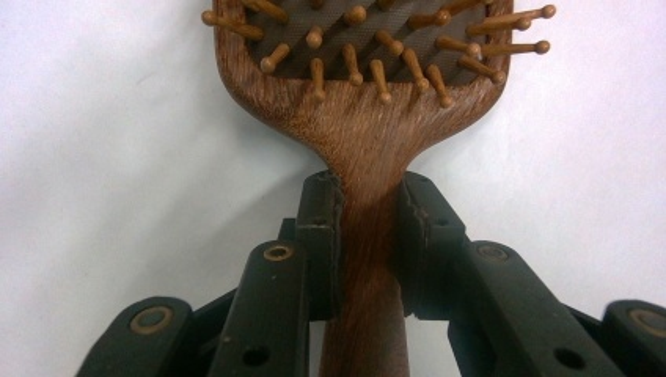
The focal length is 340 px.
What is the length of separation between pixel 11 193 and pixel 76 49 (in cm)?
4.9

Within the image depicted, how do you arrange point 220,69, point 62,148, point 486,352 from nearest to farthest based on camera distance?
point 486,352
point 220,69
point 62,148

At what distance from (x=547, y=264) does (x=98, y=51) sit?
0.162 m

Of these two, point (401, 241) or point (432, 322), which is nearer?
point (401, 241)

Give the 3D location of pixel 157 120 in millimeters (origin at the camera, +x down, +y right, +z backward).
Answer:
(-22, -55, -106)

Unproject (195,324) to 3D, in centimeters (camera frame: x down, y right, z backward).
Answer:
(2.4, -2.5, -6.1)

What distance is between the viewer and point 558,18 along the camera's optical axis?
0.363 ft

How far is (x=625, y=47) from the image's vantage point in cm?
11.3

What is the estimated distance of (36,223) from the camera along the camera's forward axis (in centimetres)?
10.6

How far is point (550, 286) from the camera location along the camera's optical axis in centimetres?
11.7

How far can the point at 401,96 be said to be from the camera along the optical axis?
8.3cm

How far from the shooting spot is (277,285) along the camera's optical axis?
0.201 feet

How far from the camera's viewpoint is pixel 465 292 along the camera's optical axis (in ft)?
0.218

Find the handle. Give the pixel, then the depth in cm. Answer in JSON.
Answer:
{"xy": [369, 228], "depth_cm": 8.7}

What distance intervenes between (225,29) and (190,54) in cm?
3.4

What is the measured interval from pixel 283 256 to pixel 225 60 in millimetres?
48

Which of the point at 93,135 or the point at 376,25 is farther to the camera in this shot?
the point at 93,135

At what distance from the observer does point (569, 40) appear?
111 millimetres
